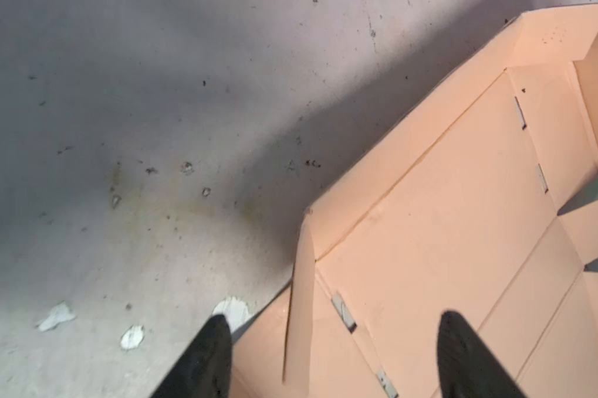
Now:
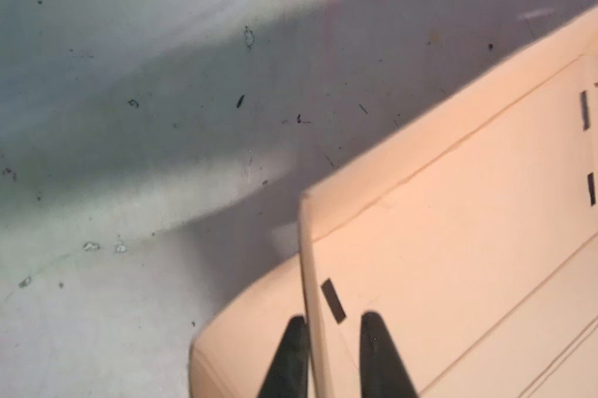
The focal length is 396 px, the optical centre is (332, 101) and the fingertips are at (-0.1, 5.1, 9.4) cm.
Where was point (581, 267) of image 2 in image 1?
[547, 250]
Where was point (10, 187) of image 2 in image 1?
out of view
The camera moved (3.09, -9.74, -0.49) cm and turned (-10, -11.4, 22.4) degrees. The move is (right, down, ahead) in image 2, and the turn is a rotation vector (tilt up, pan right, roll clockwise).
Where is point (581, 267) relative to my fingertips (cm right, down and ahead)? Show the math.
In image 1: (547, 250)
Lens distortion: small
With the camera's turn undone = (547, 250) rotated by (10, 11.4, -22.4) degrees = (686, 75)
Disparity in y = 75 − 267 = -192 px
Pixels from centre = 75 − 101 = -26 px
Depth = (focal length × move down − pixels from centre × move ahead) ÷ disparity = (396 × (-9.74) − (-26) × (-0.49)) ÷ (-192) = (-3857.04 − 12.74) ÷ (-192) = -3869.78 ÷ (-192) = 20.2 cm
Right of the camera ≈ 12.8 cm
Down from the camera ≈ 7.9 cm
Offset = (right, down, depth) − fingertips = (12.8, 7.9, 20.2) − (-0.1, 5.1, 9.4) = (12.9, 2.8, 10.8) cm
Would closing now pinch that exact spot? no
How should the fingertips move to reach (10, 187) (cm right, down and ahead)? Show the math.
In image 1: out of view, so can't triangulate
Depth by eye ≈ 13.2 cm
Right of the camera ≈ -10.7 cm
Down from the camera ≈ 2.6 cm
Offset = (right, down, depth) − fingertips = (-10.7, 2.6, 13.2) − (-0.1, 5.1, 9.4) = (-10.6, -2.5, 3.8) cm
Would closing now pinch that exact spot? no
